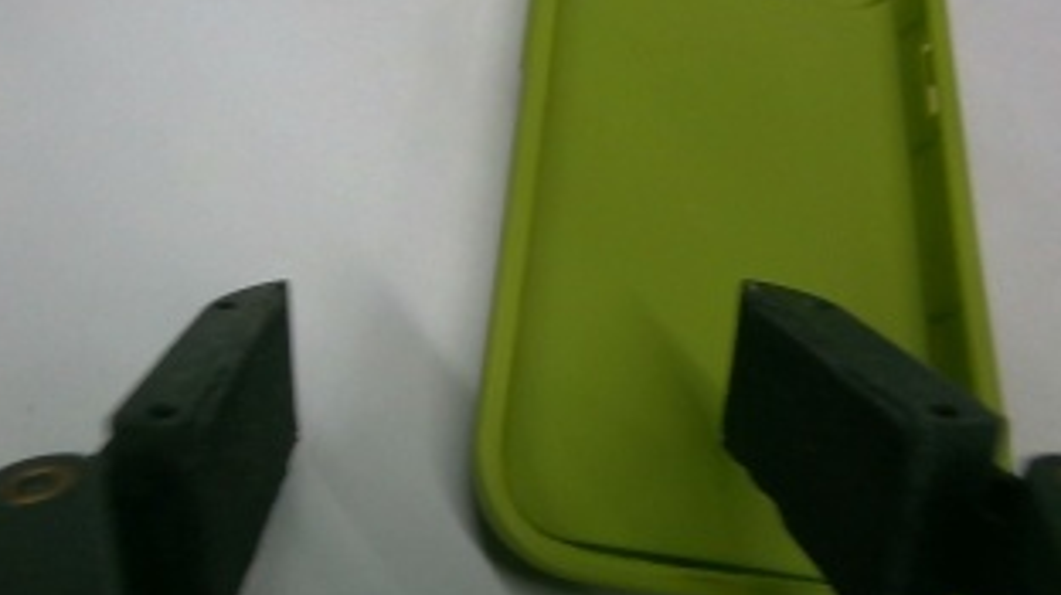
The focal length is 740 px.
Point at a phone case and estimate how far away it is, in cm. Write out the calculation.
Position in the image: (729, 219)
Endpoints: (509, 201), (978, 260)
Size in the image = √((978 - 509)² + (260 - 201)²) = 473 px
True size ≈ 8.1 cm
Distance from the camera = focal length · true size / size in the image = 740 · 8.1 / 473 = 12.7 cm
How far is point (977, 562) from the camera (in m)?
0.065
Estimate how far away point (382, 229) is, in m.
0.130
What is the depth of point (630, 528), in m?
0.114
